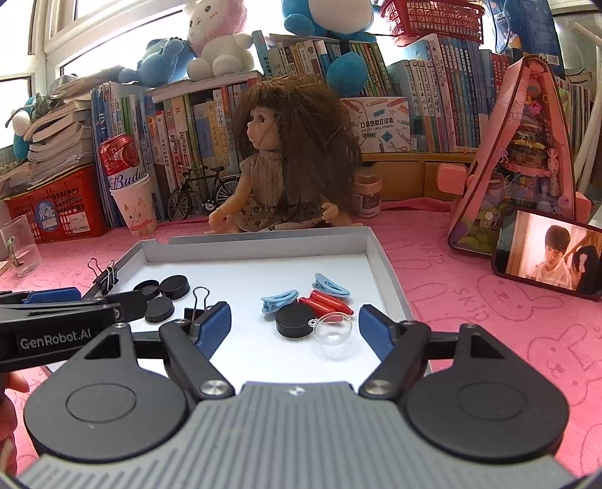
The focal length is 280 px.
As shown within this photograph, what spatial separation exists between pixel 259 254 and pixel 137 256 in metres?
0.17

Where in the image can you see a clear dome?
(334, 331)

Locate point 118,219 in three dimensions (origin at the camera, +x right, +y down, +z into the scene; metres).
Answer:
(-0.376, -0.044, 0.502)

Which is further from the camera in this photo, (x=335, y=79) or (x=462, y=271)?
(x=335, y=79)

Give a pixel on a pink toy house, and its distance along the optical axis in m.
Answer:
(523, 162), 0.237 m

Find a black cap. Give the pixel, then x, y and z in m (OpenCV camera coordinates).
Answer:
(294, 320), at (-0.002, 0.067, 0.227)

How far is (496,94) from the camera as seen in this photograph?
0.41 m

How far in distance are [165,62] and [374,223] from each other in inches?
19.56

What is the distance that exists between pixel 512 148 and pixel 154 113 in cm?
57.2

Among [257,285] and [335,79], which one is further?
[335,79]

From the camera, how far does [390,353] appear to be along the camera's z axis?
7.3 cm

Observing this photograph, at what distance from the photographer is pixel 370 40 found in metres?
0.45

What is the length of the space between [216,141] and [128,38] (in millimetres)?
492

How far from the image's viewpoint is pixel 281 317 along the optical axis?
0.756ft

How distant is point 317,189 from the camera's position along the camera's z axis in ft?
1.21

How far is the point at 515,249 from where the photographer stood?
0.803ft

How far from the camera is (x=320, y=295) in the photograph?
253mm

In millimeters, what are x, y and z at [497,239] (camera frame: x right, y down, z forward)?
(227, -1, 259)

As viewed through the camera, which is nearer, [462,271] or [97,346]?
[97,346]

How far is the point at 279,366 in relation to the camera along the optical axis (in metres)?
0.20
